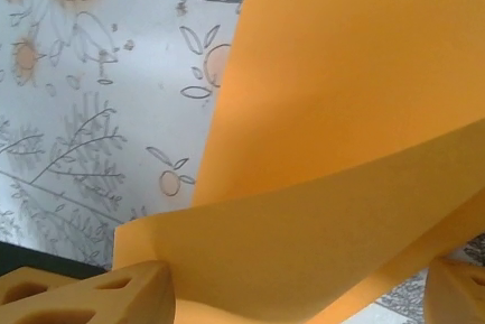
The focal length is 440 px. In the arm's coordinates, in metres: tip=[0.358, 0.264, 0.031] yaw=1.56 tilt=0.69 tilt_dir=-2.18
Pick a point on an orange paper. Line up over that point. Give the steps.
Orange paper: pixel (404, 99)
Spot straight below the gripper: (300, 282)
Gap right in the picture: about 0.019 m
Gap up in the picture: about 0.039 m
Picture right, in the arm's axes = (cos(yaw), sin(yaw)) = (cos(1.56), sin(1.56)) = (0.011, 1.000)
Picture up, in the arm's axes = (-sin(yaw), cos(yaw)) = (-1.000, 0.011)
Move = gap right * picture right + gap up * picture up = 0.019 * (0.011, 1.000) + 0.039 * (-1.000, 0.011) = (-0.039, 0.019) m
New position = tip + move = (0.358, 0.264) + (-0.039, 0.019) = (0.319, 0.283) m
Length of the move = sqrt((-0.039)^2 + 0.019^2) = 0.043 m
Lined up to begin with (within 0.02 m)? 0.043 >= 0.02, so no
